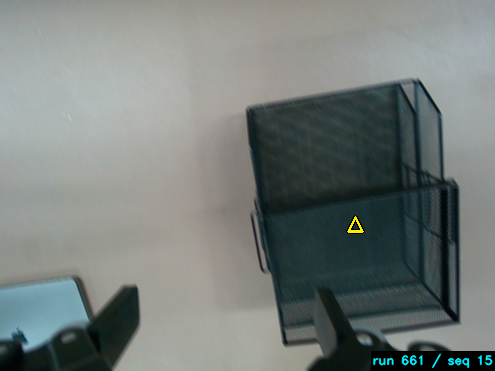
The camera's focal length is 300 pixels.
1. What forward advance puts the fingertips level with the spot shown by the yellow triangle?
36 centimeters
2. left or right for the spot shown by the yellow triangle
right
